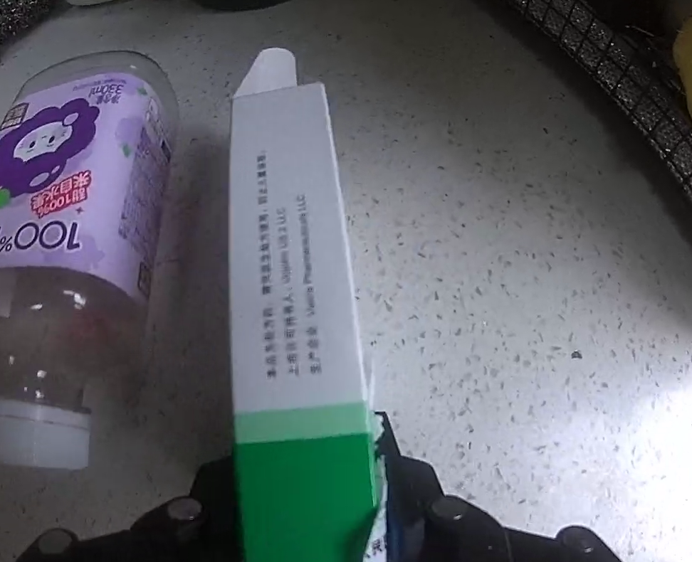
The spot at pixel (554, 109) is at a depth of 15.1 centimeters.
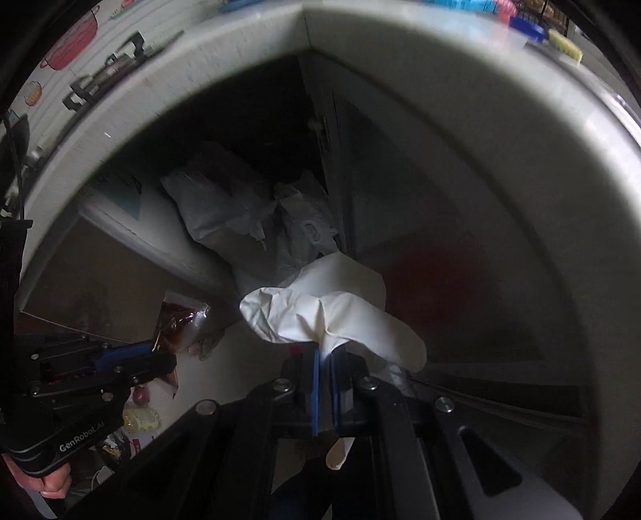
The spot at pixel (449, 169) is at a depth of 10.7 centimeters.
